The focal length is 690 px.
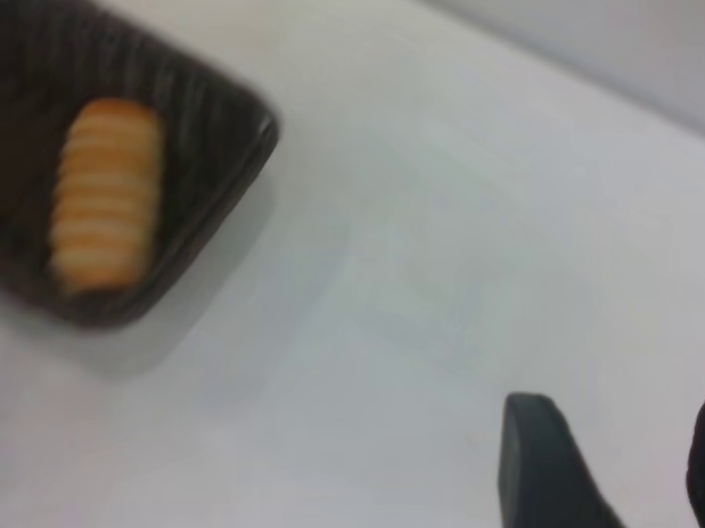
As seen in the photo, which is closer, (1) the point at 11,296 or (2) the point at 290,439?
(1) the point at 11,296

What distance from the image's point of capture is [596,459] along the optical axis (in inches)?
19.10

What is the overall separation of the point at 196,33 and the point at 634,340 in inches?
16.95

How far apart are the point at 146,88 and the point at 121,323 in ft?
0.57

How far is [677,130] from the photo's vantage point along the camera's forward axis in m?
0.65

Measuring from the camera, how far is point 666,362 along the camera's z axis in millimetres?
532

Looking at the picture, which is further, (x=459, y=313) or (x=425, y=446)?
(x=459, y=313)

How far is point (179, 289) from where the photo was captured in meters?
0.48

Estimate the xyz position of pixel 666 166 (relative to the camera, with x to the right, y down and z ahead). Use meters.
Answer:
(0.280, -0.087, 0.625)

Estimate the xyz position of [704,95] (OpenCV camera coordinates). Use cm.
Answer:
(31.3, -15.0, 62.4)

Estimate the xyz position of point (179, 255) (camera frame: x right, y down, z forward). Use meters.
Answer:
(-0.098, -0.005, 0.393)

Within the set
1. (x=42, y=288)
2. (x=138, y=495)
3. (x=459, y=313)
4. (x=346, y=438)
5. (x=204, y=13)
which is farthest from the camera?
(x=204, y=13)

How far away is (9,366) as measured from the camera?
17.04 inches

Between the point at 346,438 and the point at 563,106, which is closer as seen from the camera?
the point at 346,438

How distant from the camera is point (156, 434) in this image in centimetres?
43.2

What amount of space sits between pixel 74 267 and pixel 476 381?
0.28 m

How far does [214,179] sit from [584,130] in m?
0.34

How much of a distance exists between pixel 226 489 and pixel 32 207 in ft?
0.76

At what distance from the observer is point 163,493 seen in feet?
1.37

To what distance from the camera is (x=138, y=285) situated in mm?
383

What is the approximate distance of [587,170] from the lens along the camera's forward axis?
1.983 ft

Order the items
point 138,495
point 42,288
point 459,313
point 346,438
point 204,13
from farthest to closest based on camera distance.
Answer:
point 204,13, point 459,313, point 346,438, point 138,495, point 42,288

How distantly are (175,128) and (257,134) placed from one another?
0.270ft
